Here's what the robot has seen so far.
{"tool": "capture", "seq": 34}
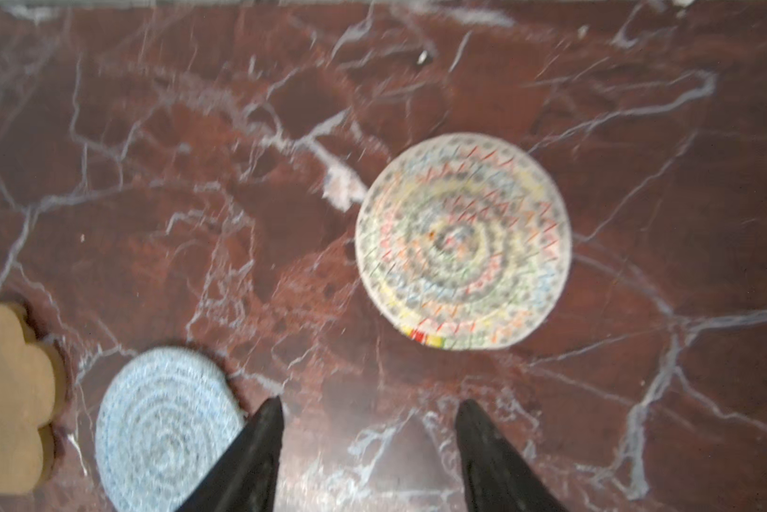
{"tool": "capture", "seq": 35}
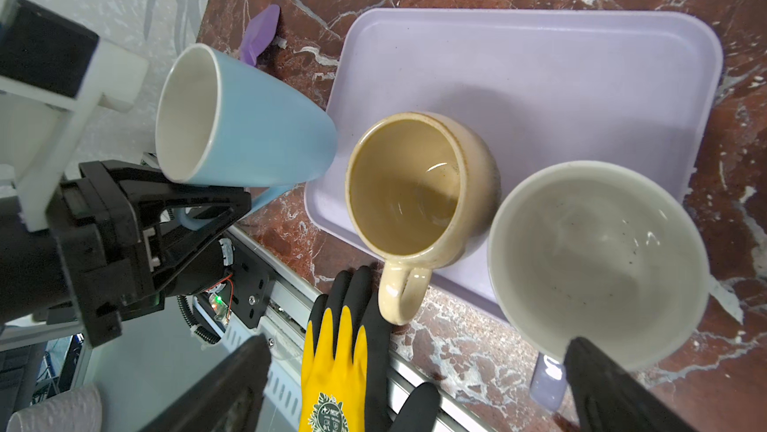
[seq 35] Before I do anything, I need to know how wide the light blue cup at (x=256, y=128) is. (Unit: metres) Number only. 0.076
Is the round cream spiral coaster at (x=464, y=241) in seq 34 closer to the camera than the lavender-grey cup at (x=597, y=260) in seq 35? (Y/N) Y
